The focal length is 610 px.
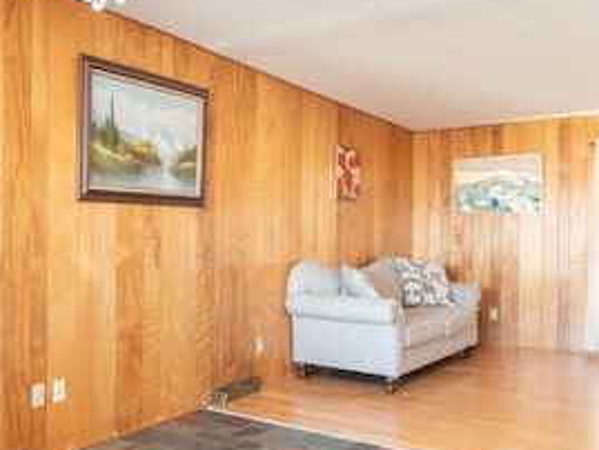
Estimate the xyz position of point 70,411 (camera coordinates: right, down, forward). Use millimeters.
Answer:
(-1161, 935, 2922)

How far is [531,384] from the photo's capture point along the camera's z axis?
15.6 ft

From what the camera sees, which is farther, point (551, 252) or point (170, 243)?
point (551, 252)

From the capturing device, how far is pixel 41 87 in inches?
111

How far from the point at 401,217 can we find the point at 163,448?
4.29 m

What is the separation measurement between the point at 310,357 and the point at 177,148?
6.47 ft

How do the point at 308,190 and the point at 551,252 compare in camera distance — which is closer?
the point at 308,190

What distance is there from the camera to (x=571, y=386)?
4.70m

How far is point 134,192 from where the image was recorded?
3342 mm

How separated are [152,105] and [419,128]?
3879mm

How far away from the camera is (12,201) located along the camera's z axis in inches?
104

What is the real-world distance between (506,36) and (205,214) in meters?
2.07

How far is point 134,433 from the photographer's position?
3241 millimetres

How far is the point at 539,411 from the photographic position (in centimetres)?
400

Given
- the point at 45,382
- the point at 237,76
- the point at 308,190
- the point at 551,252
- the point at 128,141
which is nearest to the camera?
the point at 45,382

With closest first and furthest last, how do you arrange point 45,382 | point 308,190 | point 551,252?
point 45,382 < point 308,190 < point 551,252

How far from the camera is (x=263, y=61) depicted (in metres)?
4.23

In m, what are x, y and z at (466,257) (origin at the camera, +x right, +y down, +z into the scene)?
(1.72, 0.35, 6.71)

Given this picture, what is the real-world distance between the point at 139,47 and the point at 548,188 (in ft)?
14.6

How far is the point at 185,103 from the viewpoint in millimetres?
3736

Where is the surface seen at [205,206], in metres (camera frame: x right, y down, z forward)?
(-0.62, -0.12, 3.91)

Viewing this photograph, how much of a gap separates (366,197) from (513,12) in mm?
2828

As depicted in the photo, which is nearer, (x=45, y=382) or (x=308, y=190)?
(x=45, y=382)
